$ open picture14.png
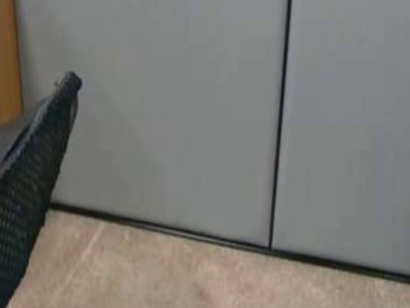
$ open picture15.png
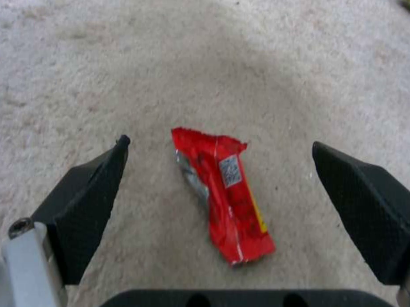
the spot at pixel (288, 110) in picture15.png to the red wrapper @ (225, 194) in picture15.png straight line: 11.2 cm
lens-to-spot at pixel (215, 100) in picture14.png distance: 75.5 cm
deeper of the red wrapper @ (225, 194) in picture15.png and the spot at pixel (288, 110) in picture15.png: The spot at pixel (288, 110) in picture15.png
